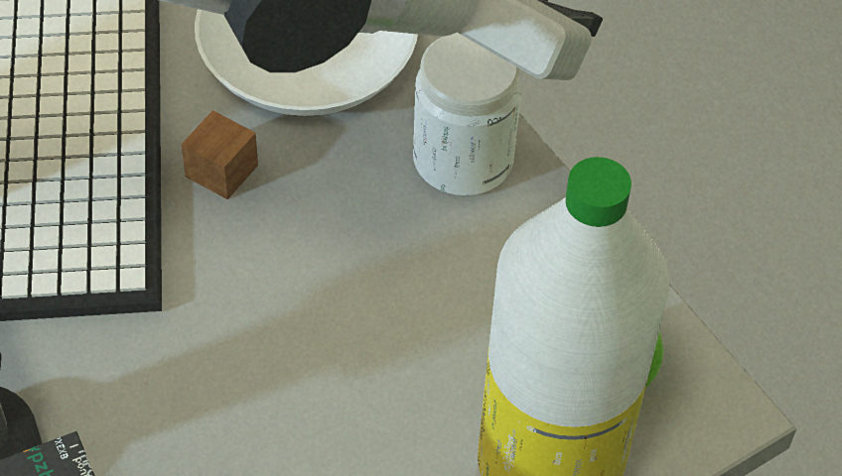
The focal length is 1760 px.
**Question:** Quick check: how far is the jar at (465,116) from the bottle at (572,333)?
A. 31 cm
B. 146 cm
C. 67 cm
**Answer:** A

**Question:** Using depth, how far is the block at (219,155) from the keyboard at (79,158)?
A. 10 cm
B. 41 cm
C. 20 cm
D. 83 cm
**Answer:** A

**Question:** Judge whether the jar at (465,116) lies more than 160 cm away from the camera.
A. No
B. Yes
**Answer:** A

